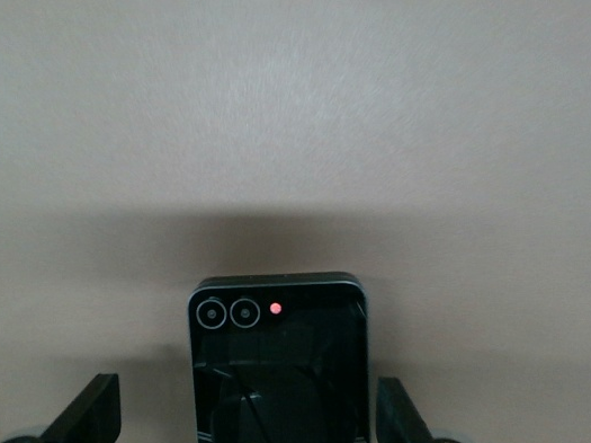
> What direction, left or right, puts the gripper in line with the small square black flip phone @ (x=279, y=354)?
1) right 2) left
1
